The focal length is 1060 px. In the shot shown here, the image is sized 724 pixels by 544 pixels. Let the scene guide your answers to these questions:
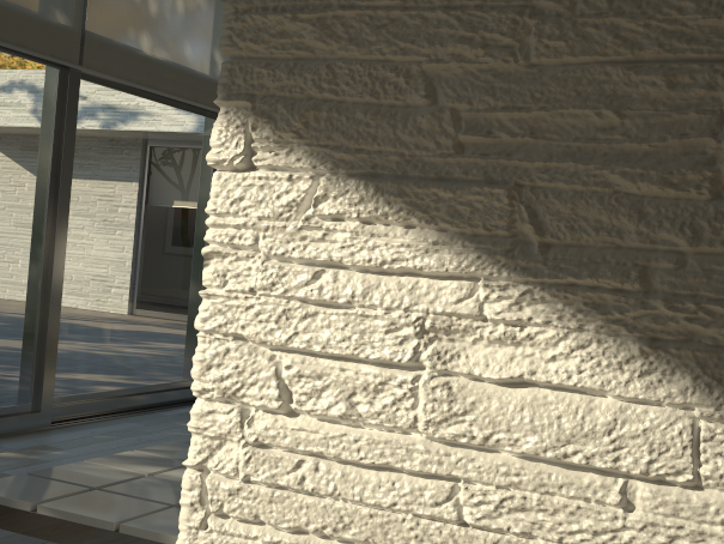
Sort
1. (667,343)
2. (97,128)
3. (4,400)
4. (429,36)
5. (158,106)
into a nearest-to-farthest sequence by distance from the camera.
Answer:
1. (667,343)
2. (429,36)
3. (4,400)
4. (97,128)
5. (158,106)

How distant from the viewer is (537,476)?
0.99m

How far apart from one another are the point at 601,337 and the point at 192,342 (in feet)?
22.4

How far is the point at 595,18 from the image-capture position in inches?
38.7

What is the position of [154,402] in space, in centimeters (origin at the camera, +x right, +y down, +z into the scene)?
(-141, 89, 718)

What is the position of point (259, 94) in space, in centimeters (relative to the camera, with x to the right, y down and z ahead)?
(-11, -19, 112)

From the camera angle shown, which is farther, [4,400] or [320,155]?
[4,400]

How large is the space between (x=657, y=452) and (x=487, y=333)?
19 cm

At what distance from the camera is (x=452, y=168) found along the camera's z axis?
3.40ft

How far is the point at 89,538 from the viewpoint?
3.09 meters

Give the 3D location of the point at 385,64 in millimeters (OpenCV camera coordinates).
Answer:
(24, -209, 1070)

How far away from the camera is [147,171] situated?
22.8ft

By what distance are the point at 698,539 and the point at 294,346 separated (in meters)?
0.42

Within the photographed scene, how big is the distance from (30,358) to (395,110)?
525 cm

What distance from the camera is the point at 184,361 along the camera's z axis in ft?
24.8

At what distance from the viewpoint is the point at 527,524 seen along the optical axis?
3.28 feet

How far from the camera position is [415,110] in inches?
41.7

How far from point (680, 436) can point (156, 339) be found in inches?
256

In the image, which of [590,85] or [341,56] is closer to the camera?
[590,85]

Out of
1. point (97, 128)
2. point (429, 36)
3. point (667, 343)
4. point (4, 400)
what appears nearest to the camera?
point (667, 343)

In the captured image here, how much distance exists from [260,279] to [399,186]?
181mm

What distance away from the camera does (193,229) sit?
24.7 feet

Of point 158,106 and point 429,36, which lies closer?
point 429,36
